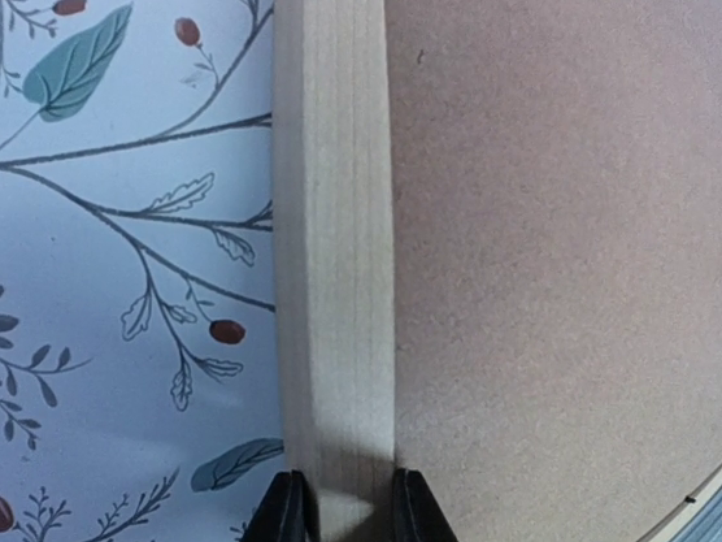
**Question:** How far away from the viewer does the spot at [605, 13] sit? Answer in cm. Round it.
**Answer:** Close to 13 centimetres.

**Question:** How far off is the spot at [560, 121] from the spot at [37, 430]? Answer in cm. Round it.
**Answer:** Somewhere around 16 centimetres.

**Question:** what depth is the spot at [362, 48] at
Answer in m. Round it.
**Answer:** I'd estimate 0.08 metres.

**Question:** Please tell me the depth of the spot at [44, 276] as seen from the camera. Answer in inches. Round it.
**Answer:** It's about 3 inches away.

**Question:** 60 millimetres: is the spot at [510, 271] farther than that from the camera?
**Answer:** yes

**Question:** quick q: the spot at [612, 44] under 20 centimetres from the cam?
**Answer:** yes

